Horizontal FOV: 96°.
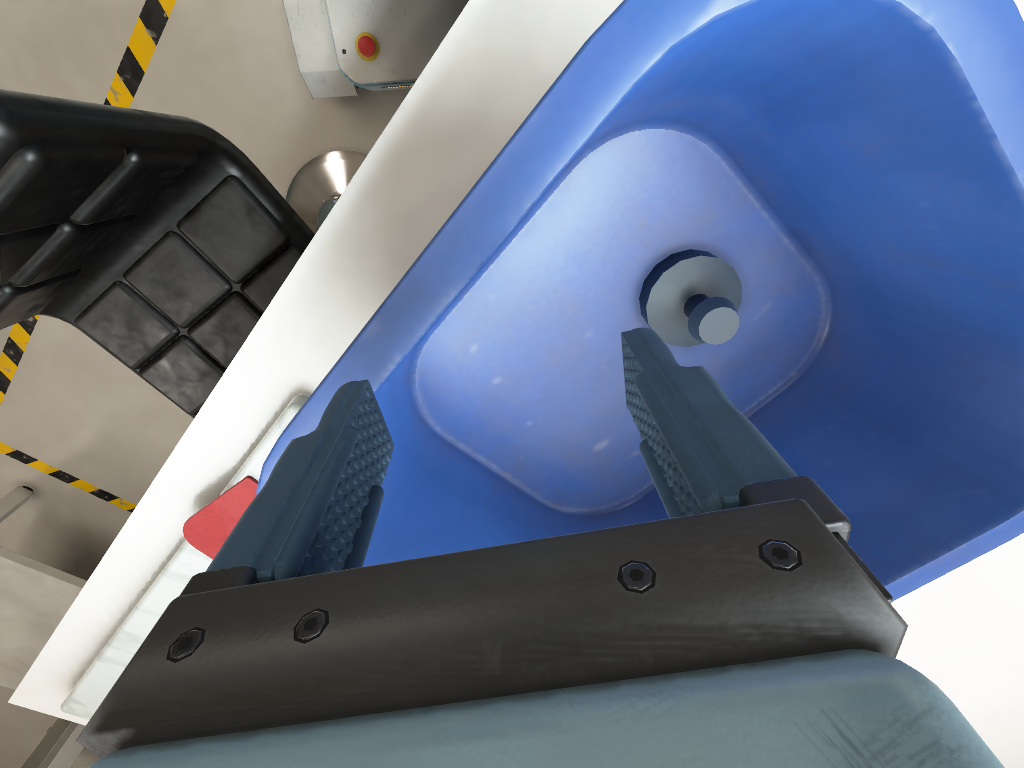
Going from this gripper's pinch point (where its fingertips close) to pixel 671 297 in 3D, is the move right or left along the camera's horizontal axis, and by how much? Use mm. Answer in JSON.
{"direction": "right", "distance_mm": 108}

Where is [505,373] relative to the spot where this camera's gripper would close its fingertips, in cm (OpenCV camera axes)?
(-0.1, -1.1, 19.5)

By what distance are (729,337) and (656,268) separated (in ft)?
0.223

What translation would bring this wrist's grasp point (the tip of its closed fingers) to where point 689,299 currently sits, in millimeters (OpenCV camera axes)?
(119, -57, 143)

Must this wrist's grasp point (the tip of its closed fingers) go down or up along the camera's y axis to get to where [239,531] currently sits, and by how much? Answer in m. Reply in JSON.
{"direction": "down", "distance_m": 0.028}

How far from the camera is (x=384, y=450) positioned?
151 mm

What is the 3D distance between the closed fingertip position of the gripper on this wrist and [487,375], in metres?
0.197

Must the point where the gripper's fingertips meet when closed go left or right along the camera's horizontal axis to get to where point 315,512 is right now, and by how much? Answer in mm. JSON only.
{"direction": "left", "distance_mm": 39}

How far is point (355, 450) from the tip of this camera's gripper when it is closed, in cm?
5.0

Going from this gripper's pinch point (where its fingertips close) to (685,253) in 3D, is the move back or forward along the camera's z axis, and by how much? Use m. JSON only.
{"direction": "forward", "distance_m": 0.148}

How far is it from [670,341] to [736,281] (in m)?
0.056

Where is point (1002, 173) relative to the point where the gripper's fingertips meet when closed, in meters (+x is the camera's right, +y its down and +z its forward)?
(0.170, -0.074, 0.001)

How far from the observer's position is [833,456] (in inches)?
12.15

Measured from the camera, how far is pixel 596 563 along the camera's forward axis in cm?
6.1

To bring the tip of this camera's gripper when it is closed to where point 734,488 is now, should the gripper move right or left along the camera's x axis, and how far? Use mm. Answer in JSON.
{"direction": "right", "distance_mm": 43}

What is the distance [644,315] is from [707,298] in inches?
1.68

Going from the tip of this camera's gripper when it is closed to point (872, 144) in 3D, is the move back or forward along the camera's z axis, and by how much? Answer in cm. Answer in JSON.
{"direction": "forward", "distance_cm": 3.3}

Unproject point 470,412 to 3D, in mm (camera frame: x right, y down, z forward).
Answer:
(-33, 23, 365)

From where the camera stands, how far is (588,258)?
30.8 centimetres

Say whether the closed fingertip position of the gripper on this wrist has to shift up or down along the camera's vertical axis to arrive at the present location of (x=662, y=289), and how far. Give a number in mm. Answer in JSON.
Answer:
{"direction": "up", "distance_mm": 64}
